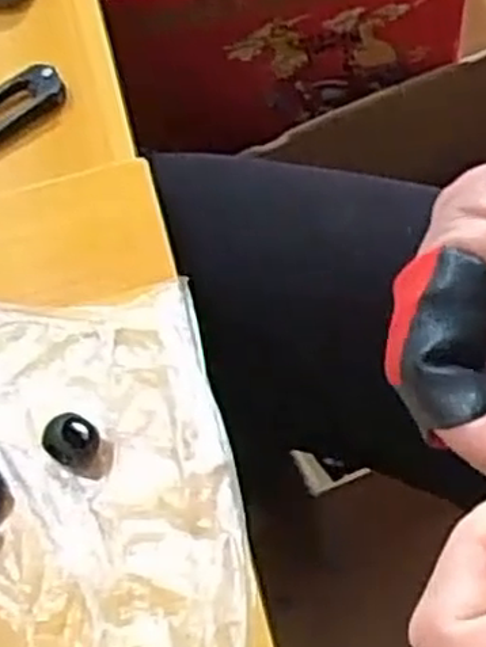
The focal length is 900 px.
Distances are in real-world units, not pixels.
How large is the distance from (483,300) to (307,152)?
489mm

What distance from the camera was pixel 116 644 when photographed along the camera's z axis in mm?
274

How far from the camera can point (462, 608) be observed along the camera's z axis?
6.75 inches

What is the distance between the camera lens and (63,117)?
0.36m

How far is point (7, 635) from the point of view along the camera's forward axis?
0.28 m

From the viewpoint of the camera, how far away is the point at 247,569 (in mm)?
277

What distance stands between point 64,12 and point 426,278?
24.8 centimetres

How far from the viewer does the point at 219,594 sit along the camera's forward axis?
0.900 ft

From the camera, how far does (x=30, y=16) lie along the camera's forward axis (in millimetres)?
387

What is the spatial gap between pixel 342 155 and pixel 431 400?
0.51 meters

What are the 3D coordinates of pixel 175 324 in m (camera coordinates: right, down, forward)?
(-0.023, 0.001, 0.315)

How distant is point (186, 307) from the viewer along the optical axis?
0.32 meters

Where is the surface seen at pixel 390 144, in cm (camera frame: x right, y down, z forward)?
(11.3, -13.6, 68.4)

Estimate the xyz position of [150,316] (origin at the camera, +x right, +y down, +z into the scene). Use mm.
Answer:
(-32, -2, 317)

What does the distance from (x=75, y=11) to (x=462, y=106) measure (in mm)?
376

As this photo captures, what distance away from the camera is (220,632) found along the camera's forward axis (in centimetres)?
26.8

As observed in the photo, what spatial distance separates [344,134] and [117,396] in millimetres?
421

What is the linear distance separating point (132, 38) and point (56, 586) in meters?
0.43
